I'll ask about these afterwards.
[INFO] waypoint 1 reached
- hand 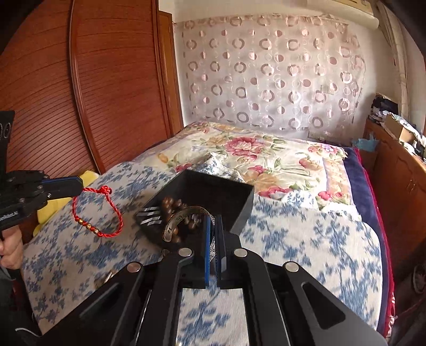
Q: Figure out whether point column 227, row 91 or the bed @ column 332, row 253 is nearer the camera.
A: Closer: the bed @ column 332, row 253
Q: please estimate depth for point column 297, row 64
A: The depth is 129.3 cm.
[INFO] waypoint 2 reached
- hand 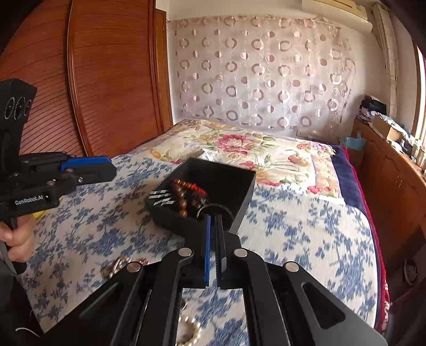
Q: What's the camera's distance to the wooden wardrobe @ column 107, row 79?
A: Looks like 71.8 cm.
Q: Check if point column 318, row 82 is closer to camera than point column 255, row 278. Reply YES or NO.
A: NO
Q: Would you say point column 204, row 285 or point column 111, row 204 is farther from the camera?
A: Point column 111, row 204 is further.
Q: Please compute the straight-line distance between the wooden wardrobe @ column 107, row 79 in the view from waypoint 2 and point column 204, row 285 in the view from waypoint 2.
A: Around 113.4 cm, point to point.
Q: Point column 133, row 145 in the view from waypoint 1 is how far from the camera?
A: Looks like 105.5 cm.
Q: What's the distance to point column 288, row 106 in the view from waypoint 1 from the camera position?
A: It's about 163.0 cm away.
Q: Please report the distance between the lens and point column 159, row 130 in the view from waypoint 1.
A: Maybe 125.9 cm.
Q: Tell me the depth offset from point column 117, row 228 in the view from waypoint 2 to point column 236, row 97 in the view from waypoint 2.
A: Around 159.8 cm deeper.
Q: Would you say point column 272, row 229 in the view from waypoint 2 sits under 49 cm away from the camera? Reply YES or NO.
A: YES
